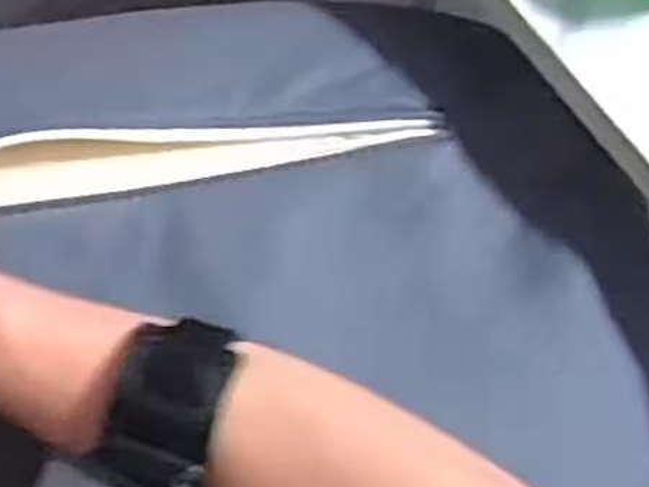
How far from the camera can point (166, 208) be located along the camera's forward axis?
423 mm

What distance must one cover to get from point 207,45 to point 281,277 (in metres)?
0.107

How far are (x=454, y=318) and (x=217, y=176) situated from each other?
0.108 m

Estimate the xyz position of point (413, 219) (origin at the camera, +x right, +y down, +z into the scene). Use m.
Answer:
(0.034, -0.010, 0.432)

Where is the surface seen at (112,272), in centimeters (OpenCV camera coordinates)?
(-8.3, 1.2, 41.2)

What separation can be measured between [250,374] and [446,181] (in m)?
0.139

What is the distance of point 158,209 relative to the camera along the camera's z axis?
421 mm

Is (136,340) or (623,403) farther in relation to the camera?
(623,403)

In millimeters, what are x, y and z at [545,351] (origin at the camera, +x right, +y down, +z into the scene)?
(83, 41, 431)

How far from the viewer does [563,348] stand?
0.432 metres

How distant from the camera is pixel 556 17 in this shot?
0.439m

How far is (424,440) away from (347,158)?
0.452 feet

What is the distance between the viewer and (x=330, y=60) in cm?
46.3

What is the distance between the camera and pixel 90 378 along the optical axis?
338 millimetres

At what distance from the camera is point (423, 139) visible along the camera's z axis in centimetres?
45.1

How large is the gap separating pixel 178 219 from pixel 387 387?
0.344 ft

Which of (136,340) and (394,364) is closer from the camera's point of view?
(136,340)

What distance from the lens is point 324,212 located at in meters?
0.434

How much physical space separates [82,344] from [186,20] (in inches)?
7.17

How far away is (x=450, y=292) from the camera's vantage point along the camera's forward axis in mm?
429

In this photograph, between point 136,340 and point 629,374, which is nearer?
point 136,340
